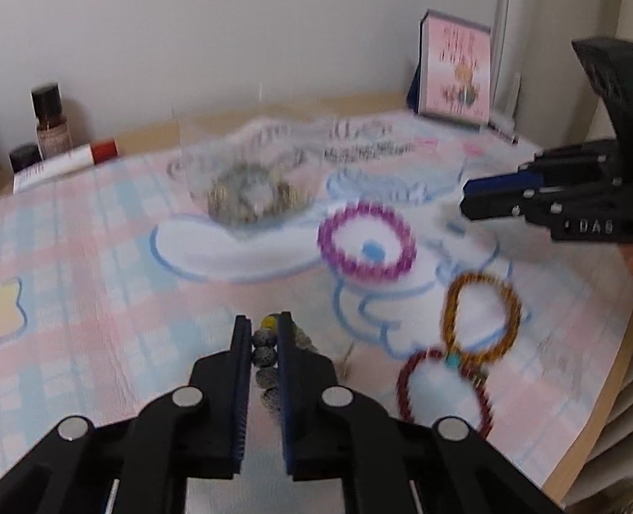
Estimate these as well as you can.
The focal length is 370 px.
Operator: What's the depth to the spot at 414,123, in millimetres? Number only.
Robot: 459
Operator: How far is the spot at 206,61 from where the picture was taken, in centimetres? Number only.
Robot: 38.8
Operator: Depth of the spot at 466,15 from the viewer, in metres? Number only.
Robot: 0.595
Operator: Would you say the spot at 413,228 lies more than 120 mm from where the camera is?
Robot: yes
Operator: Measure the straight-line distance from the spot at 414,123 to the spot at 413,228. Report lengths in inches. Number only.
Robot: 9.7
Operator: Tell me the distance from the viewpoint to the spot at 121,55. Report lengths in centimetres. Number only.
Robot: 32.1
